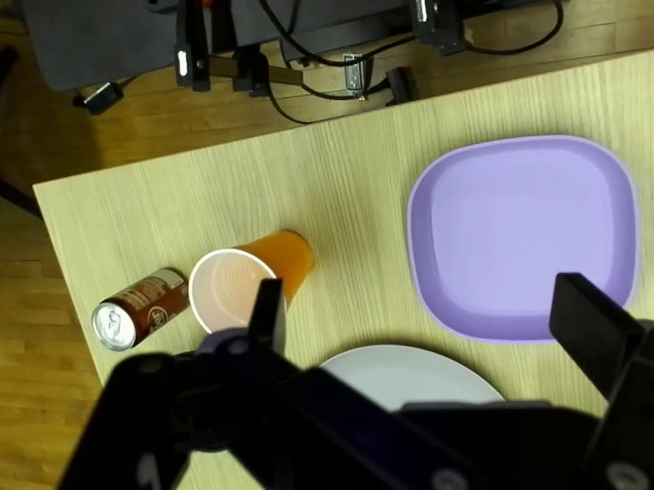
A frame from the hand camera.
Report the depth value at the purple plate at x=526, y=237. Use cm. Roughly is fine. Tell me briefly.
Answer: The camera is 45 centimetres from the purple plate at x=526, y=237.
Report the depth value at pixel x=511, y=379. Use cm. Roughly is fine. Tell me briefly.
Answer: The camera is 50 centimetres from pixel x=511, y=379.
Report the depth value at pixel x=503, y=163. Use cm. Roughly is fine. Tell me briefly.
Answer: The camera is 44 centimetres from pixel x=503, y=163.
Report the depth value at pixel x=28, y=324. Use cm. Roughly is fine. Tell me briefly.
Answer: The camera is 177 centimetres from pixel x=28, y=324.
